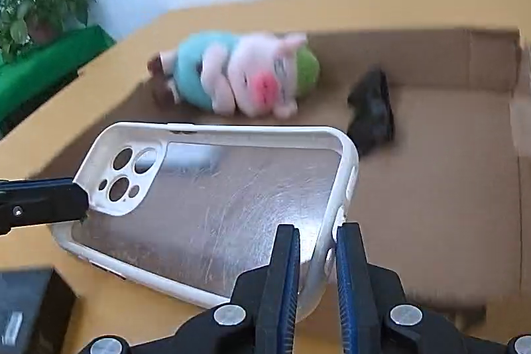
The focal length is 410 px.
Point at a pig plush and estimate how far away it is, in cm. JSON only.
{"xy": [225, 73], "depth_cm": 47.1}
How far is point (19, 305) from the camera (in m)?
0.25
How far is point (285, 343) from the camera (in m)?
0.07
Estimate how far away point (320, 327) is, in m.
0.25
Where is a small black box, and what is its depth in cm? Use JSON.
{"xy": [16, 325], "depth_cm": 23.4}
